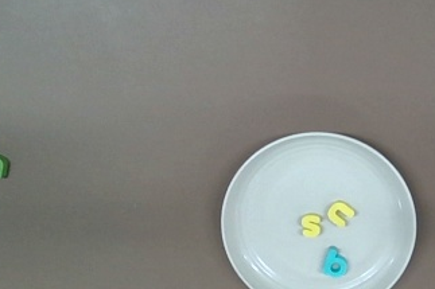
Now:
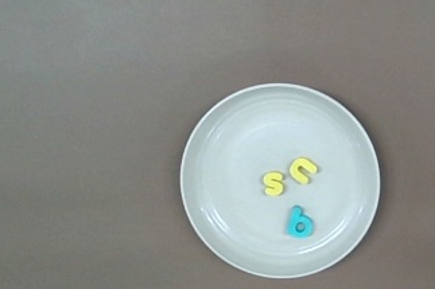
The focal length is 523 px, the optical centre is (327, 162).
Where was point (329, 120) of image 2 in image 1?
[368, 167]
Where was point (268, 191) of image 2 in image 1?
[306, 232]
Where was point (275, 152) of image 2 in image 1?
[314, 195]
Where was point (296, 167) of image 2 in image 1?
[334, 210]
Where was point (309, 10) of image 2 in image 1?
[352, 58]
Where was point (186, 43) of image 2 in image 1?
[229, 86]
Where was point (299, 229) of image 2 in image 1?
[334, 268]
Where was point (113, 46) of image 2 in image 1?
[157, 86]
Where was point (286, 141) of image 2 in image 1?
[325, 186]
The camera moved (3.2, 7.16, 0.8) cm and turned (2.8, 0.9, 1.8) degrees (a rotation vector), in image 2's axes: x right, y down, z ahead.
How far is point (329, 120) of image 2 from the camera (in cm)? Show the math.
In image 1: (368, 167)
Lens distortion: small
With the camera's turn undone = (368, 167) rotated by (-2.8, -0.9, -1.8) degrees = (360, 191)
Parallax in y = 191 - 120 = 71 px
Pixels from centre = 191 - 162 = 29 px
Depth = (focal length * move down - pixels from centre * move ahead) / parallax = (523 * 7.16 - 29 * 0.8) / 71 = (3744.68 - 23.2) / 71 = 3721.48 / 71 = 52.4 cm
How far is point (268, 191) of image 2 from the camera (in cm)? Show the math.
In image 1: (306, 232)
Lens distortion: small
With the camera's turn undone = (306, 232) rotated by (-2.8, -0.9, -1.8) degrees = (300, 259)
Parallax in y = 259 - 191 = 68 px
Pixels from centre = 259 - 162 = 97 px
Depth = (focal length * move down - pixels from centre * move ahead) / parallax = (523 * 7.16 - 97 * 0.8) / 68 = (3744.68 - 77.6) / 68 = 3667.08 / 68 = 53.9 cm
